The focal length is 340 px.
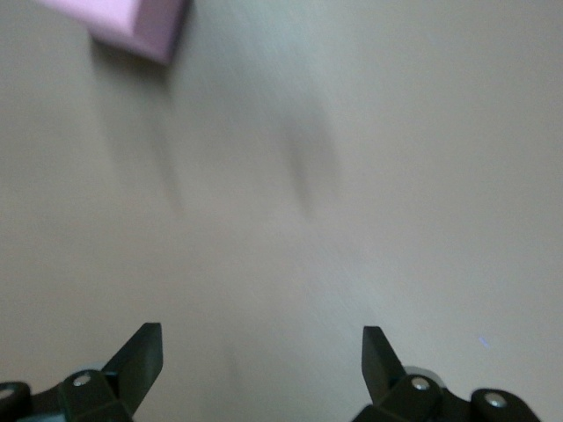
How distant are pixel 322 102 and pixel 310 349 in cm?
19.3

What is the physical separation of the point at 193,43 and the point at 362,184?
0.525 ft

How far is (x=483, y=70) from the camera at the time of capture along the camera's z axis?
242 millimetres

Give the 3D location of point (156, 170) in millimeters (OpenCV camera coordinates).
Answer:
(-97, -33, 257)

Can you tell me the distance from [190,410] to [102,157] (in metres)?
0.218

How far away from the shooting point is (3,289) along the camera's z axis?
0.274 meters

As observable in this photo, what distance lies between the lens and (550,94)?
9.57 inches

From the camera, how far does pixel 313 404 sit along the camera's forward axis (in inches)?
11.11

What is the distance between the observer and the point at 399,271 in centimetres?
26.4

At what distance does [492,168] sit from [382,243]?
98 mm

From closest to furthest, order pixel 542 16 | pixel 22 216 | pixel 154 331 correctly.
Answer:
pixel 154 331 → pixel 542 16 → pixel 22 216

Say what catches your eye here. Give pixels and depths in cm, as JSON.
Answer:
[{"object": "loose pink block", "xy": [123, 22], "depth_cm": 18.9}]

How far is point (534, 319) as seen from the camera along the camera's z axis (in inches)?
10.52

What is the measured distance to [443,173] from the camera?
252 mm

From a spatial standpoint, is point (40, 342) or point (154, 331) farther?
point (40, 342)

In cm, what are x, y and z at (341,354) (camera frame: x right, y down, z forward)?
(4.7, 11.3, 27.5)

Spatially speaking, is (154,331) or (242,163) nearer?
(154,331)

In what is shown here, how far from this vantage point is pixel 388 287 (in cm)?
26.6
